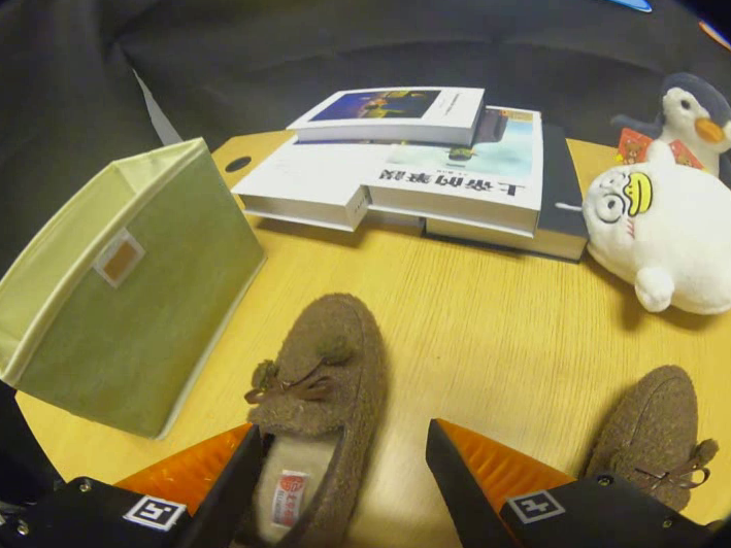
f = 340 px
**I'd like the distance from the camera to the round wooden table at pixel (499, 324).**
267mm

**What's the range from the camera to the green fabric storage box at pixel (128, 294)?**
219mm

**Range to the spot at pixel (118, 197)?**
352mm

**What's the distance from my viewpoint to the spot at pixel (485, 364)?**
247mm

**What's the z-distance of the spot at pixel (429, 391) from the camera?**
243mm

**Please tell me the depth of the spot at pixel (262, 73) as seen from the camera.**
622mm

**How far apart, point to point, are the round wooden table at pixel (499, 324) and the spot at pixel (485, 364)?**
42mm

